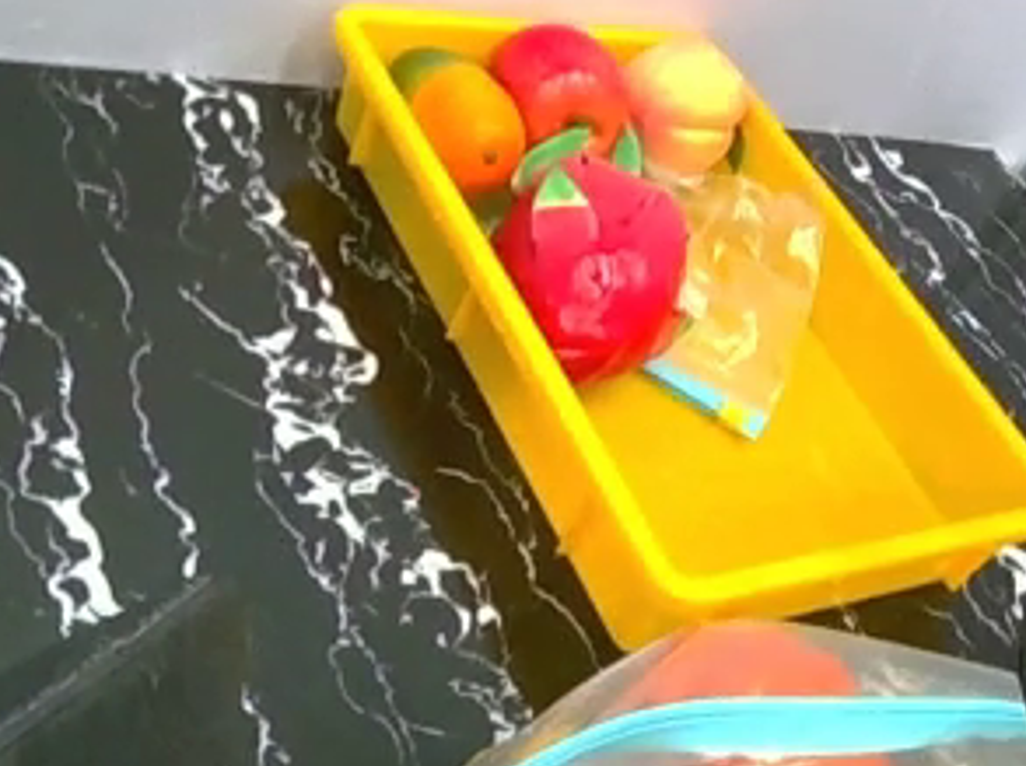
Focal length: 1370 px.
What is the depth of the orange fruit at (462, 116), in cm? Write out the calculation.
Actual size ≈ 4.2 cm
Opposite edges: (429, 136), (505, 91)
Apparent size = sqrt((505 - 429)^2 + (136 - 91)^2) = 88 px
Distance = focal length * actual size / apparent size = 1370 * 4.2 / 88 = 65.4 cm
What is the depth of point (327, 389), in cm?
58.8
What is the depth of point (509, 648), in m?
0.54
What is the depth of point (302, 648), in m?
0.50
